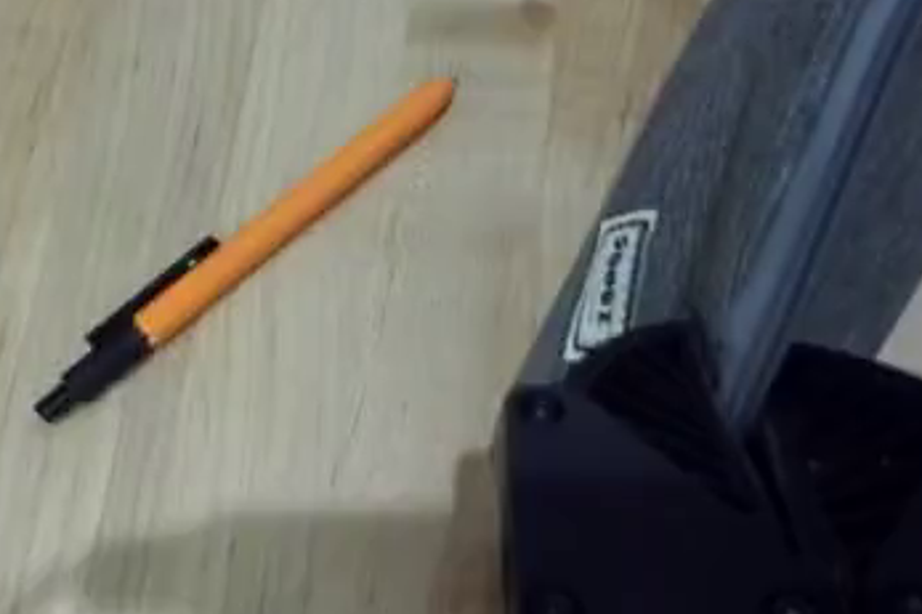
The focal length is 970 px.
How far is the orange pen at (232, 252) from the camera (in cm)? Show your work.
Physical size: about 14.4 cm
Edges: (37, 412), (442, 81)
Size in pixels = sqrt((442 - 37)^2 + (412 - 81)^2) = 523 px
Distance from the camera = focal length * physical size / size in pixels = 970 * 14.4 / 523 = 26.7 cm
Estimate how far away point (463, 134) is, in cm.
28.9
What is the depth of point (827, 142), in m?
0.17
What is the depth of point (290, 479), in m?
0.26
